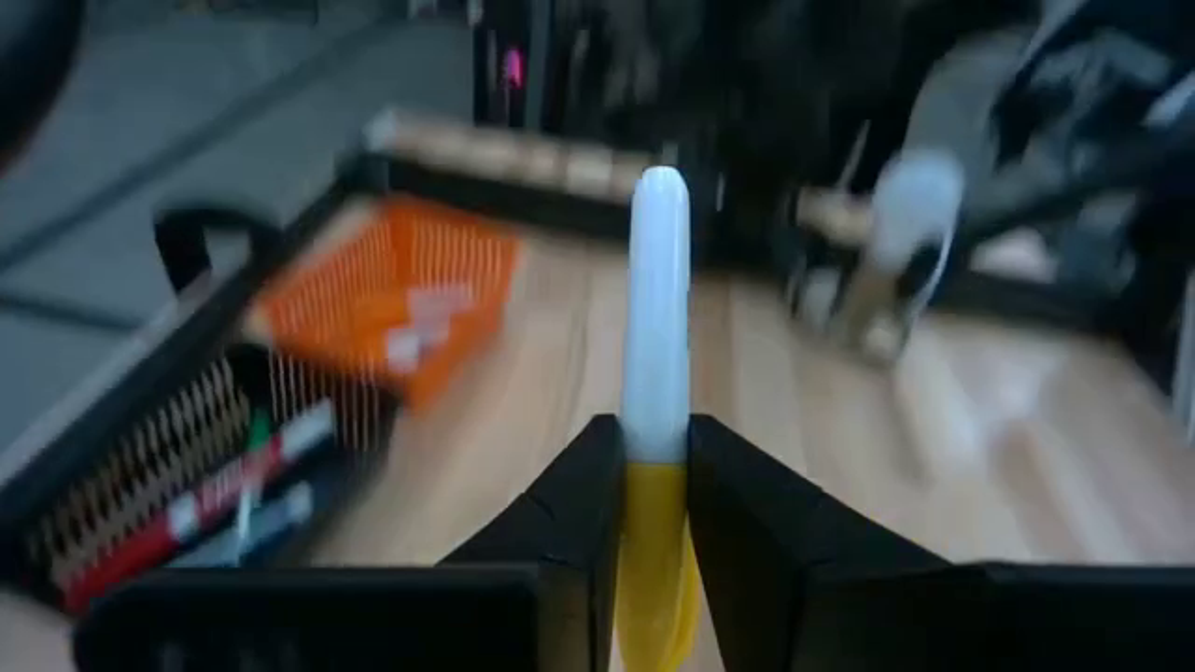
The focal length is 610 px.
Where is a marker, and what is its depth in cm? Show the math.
Location: (658, 562)
Edges: (620, 419), (688, 419)
Apparent span = 688 - 620 = 68 px
Actual span ≈ 1.1 cm
Depth = focal length × actual span / apparent span = 610 × 1.1 / 68 = 9.9 cm
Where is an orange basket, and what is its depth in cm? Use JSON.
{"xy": [387, 310], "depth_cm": 45.2}
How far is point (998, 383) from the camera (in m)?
0.490
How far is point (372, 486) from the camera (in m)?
0.345
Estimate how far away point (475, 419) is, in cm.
39.1
